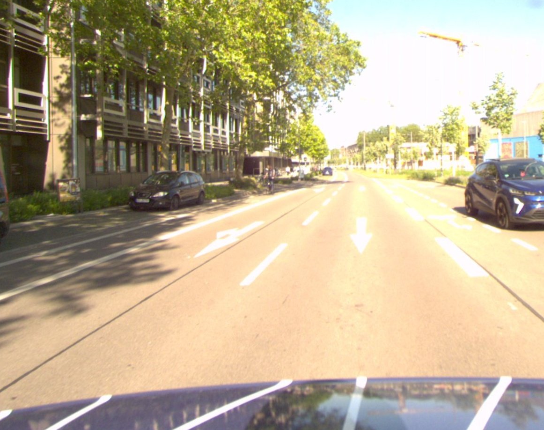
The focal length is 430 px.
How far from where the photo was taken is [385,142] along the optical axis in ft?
214

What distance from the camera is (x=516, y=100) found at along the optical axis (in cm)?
1937

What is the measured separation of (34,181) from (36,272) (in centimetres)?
1842

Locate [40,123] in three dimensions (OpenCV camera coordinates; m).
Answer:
(-11.25, -4.80, 24.15)

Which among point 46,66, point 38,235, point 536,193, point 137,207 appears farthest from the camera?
point 46,66

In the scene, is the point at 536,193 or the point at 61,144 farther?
the point at 61,144

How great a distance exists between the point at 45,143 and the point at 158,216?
37.5 feet

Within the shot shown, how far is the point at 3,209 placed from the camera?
1015cm

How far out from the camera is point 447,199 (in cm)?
1732

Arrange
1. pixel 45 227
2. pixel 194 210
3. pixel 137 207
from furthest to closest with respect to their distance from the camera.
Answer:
1. pixel 194 210
2. pixel 137 207
3. pixel 45 227

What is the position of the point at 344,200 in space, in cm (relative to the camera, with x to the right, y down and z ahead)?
(354, -70, 1987)

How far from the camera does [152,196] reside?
57.5ft

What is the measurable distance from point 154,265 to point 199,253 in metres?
1.10

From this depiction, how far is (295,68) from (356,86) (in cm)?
453

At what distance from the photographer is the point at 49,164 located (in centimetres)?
2494

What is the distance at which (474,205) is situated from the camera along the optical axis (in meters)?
10.6

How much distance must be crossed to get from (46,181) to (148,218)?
10971 mm

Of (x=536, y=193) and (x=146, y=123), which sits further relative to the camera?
(x=146, y=123)

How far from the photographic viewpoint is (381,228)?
1072 centimetres

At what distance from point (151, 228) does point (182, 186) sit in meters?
4.86

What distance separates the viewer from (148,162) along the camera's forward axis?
31.9m

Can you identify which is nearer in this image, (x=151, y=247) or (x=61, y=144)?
(x=151, y=247)

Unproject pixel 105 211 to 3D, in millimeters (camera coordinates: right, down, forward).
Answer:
(-6077, -256, 18263)
